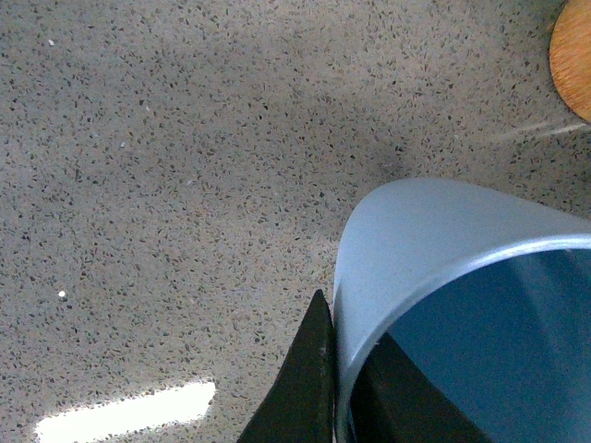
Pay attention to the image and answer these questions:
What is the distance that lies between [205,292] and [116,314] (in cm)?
5.3

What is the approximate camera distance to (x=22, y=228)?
8.05 inches

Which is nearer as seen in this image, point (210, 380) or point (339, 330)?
point (339, 330)

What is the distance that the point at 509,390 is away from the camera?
119 mm

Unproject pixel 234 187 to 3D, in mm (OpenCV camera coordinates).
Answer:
(-34, -22, 205)

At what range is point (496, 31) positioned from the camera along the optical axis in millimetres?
197

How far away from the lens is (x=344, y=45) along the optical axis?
0.198 metres

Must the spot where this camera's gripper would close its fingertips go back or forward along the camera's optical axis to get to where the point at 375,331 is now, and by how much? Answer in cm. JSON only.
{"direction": "back", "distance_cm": 3.6}

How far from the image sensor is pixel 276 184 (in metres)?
0.205

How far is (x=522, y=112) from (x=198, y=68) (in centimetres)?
17.9

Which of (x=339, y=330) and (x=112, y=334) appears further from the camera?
(x=112, y=334)

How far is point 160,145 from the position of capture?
0.202 m

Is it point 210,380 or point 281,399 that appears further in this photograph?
point 210,380

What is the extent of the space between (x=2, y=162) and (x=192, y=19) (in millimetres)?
131

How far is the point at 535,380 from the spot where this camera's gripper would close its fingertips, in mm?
74

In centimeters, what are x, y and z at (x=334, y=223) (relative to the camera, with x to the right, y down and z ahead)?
(2.2, -0.2, 20.8)

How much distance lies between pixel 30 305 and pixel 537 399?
24.6 cm

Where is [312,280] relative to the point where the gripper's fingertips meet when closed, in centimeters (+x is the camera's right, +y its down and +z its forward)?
(0.1, 0.9, 11.0)

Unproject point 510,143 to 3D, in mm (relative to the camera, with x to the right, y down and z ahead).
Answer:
(119, -46, 202)

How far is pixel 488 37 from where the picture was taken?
0.197 m

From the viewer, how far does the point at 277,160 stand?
204mm

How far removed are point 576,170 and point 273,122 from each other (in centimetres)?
17.1

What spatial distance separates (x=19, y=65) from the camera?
197 mm

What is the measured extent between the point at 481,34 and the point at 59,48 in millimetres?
228

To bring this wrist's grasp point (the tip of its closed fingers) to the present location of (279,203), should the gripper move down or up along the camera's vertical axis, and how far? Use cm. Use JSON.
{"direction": "up", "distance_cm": 3.4}
